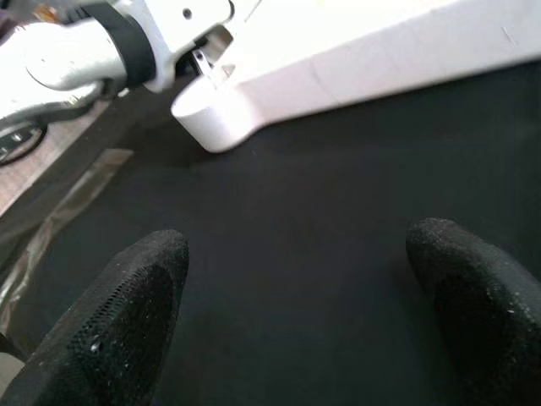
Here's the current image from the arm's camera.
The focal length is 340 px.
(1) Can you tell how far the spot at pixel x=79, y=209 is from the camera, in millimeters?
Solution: 333 millimeters
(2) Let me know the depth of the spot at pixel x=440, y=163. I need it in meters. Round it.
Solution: 0.13 meters
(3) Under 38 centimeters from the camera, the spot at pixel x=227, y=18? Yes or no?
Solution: yes
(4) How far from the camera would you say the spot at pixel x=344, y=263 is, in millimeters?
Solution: 125 millimeters
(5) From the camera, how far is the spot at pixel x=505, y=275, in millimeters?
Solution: 64 millimeters
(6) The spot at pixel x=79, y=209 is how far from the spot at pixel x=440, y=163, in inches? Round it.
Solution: 13 inches
